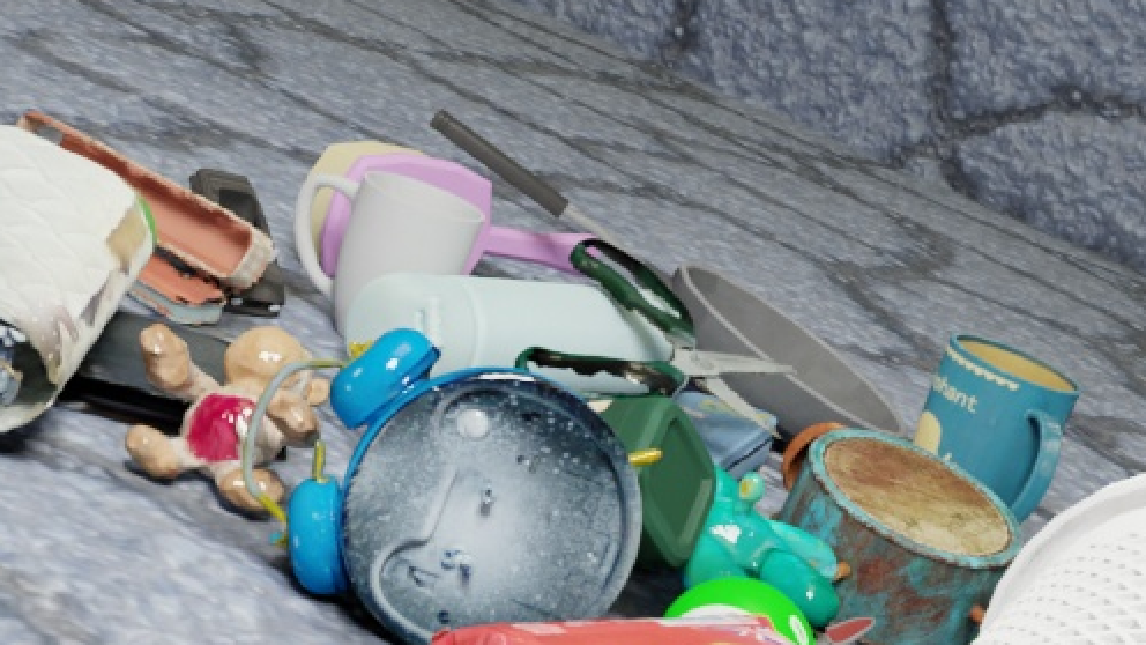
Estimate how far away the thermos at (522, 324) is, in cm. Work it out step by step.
Opposite edges: (348, 309), (675, 350)
True size across the line of sight ≈ 18.2 cm
Size in pixels = √((675 − 348)² + (350 − 309)²) = 330 px
Focal length ≈ 2120 px
Depth = focal length × true size ÷ size in pixels = 2120 × 18.2 ÷ 330 = 116.9 cm
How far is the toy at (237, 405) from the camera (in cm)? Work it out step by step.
Opposite edges: (127, 430), (317, 430)
True size across the line of sight ≈ 8.1 cm
Size in pixels = 317 − 127 = 190 px
Depth = focal length × true size ÷ size in pixels = 2120 × 8.1 ÷ 190 = 90.4 cm
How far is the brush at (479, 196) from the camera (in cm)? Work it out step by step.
Opposite edges: (313, 240), (583, 233)
True size across the line of sight ≈ 17.1 cm
Size in pixels = √((583 − 313)² + (240 − 233)²) = 270 px
Depth = focal length × true size ÷ size in pixels = 2120 × 17.1 ÷ 270 = 134.3 cm
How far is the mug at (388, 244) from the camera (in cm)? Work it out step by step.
Opposite edges: (310, 276), (458, 195)
True size across the line of sight ≈ 9.6 cm
Size in pixels = √((458 − 310)² + (276 − 195)²) = 169 px
Depth = focal length × true size ÷ size in pixels = 2120 × 9.6 ÷ 169 = 120.4 cm
